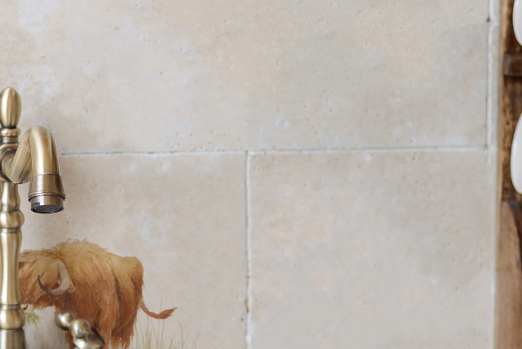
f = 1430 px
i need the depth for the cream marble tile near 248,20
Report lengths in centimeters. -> Estimated at 120.6 cm.
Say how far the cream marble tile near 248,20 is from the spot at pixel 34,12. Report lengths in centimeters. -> Around 18.1 cm, point to point.
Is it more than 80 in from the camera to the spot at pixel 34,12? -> No.
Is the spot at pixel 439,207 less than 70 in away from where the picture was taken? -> Yes.
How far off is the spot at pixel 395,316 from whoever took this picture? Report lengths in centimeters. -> Maybe 123.9 cm.
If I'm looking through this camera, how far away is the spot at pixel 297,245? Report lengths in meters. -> Depth: 1.224 m.
